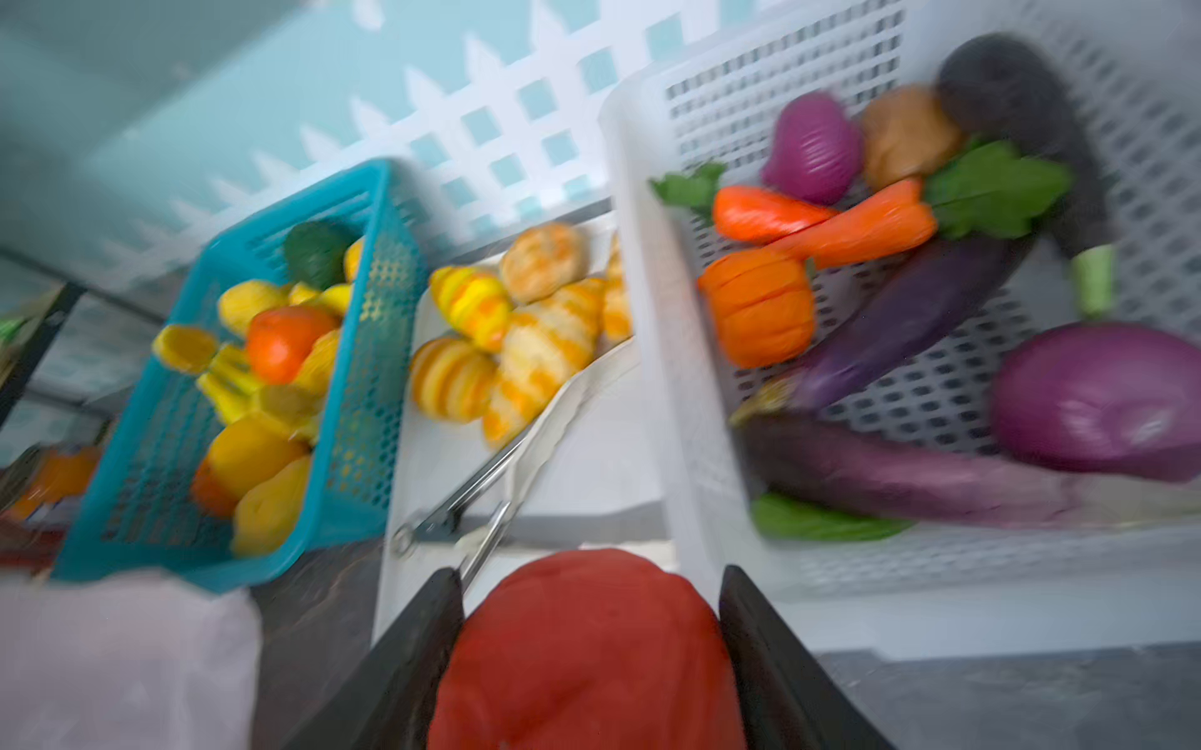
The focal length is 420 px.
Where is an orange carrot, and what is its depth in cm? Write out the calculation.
Position in the image: (890, 222)
Edge pixels: (843, 212), (866, 260)
Span in pixels = sqrt((866 - 843)**2 + (260 - 212)**2) = 53 px
Actual span ~ 3.1 cm
Distance = focal length * actual span / span in pixels = 420 * 3.1 / 53 = 24.6 cm
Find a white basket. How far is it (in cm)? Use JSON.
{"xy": [694, 113], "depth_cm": 33.2}
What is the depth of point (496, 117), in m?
0.398
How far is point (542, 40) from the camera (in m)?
0.350
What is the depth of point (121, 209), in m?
0.443
